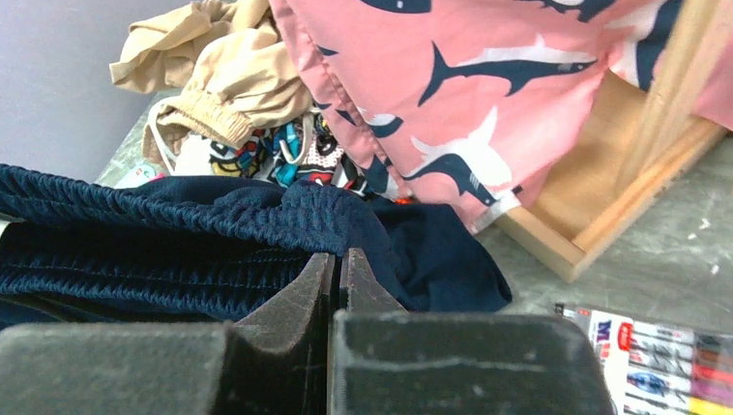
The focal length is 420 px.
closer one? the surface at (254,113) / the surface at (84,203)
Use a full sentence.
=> Measured from the camera, the closer of the surface at (254,113) and the surface at (84,203) is the surface at (84,203).
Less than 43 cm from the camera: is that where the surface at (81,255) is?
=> Yes.
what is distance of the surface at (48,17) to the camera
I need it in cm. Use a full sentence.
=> In this image, the depth of the surface at (48,17) is roughly 62.3 cm.
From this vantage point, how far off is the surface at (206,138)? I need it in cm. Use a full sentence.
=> In this image, the depth of the surface at (206,138) is roughly 51.3 cm.
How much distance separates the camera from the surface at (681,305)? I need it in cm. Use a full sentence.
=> The surface at (681,305) appears at a camera distance of 35.0 cm.
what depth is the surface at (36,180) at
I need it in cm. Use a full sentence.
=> Measured from the camera, the surface at (36,180) is 16.9 cm away.
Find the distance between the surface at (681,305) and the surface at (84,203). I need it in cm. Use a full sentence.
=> A string stretched from the surface at (681,305) to the surface at (84,203) would measure 42.6 cm.
